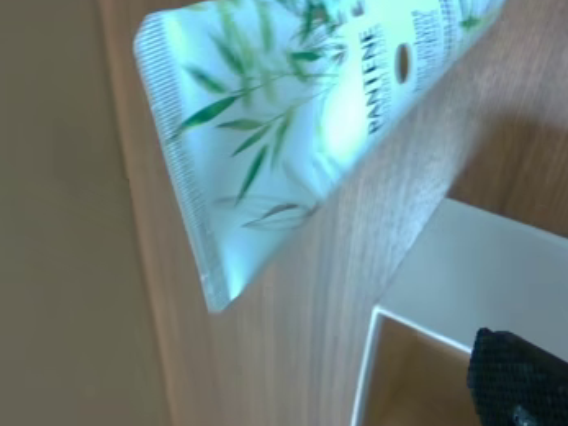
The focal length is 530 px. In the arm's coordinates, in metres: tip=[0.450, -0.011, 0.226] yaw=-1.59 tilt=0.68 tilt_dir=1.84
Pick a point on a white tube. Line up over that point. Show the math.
White tube: pixel (287, 67)
Where the gripper would land: (537, 6)
Offset right in the picture ≈ -0.026 m
Offset up in the picture ≈ 0.025 m (measured in the arm's xy plane; from this camera angle, the point appears below the landing spot)
Picture right, in the arm's axes = (cos(yaw), sin(yaw)) = (cos(-1.59), sin(-1.59)) = (-0.019, -1.000)
Picture up, in the arm's axes = (-sin(yaw), cos(yaw)) = (1.000, -0.019)
Move = offset right · picture right + offset up · picture up = -0.026 · (-0.019, -1.000) + 0.025 · (1.000, -0.019) = (0.025, 0.026) m
New position = tip + move = (0.450, -0.011) + (0.025, 0.026) = (0.475, 0.015) m
Distance to move = √(0.025² + 0.026²) = 0.036 m
Lined up to begin with (within 0.02 m)? 0.036 ≥ 0.02, so no
